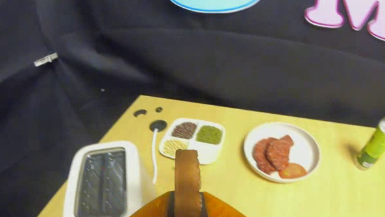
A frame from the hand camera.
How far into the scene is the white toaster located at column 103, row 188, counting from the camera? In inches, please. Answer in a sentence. The depth of the white toaster located at column 103, row 188 is 10.8in.
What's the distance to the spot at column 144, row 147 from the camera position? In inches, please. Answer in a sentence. The spot at column 144, row 147 is at a depth of 22.1in.
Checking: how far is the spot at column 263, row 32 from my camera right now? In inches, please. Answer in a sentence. The camera is separated from the spot at column 263, row 32 by 20.6in.
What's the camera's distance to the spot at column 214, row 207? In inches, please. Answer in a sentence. The estimated depth of the spot at column 214, row 207 from the camera is 4.7in.
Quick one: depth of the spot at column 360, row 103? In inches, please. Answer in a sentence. The spot at column 360, row 103 appears at a camera distance of 21.8in.
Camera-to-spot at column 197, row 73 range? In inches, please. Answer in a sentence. The photo places the spot at column 197, row 73 at a depth of 26.7in.
